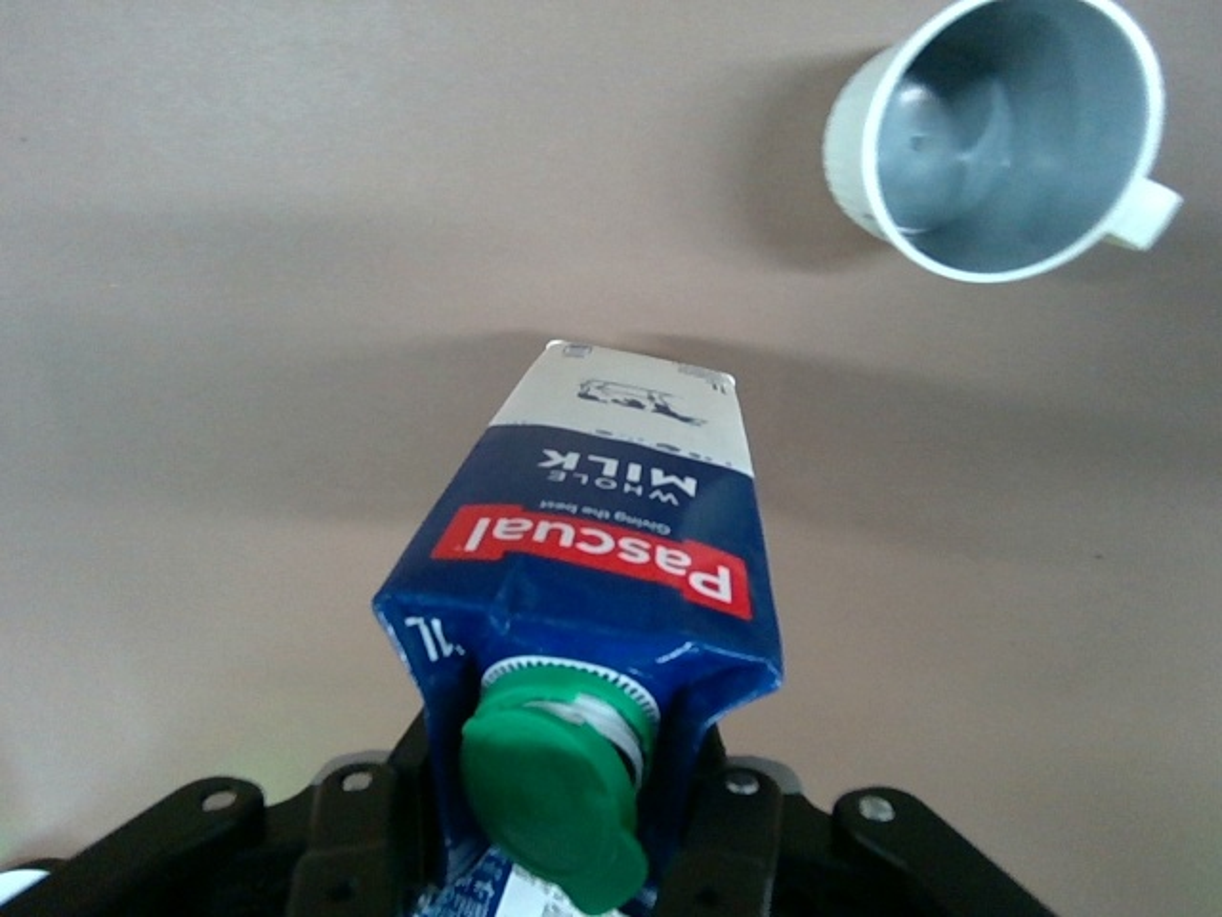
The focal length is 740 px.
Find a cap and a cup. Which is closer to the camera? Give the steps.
Cap: at (545, 774), depth ~ 11.4 cm
Cup: at (990, 144), depth ~ 29.7 cm
Depths: 11.4 < 29.7
Answer: cap
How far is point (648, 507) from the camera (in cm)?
15.7
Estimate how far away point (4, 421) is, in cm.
39.9
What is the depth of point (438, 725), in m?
0.126
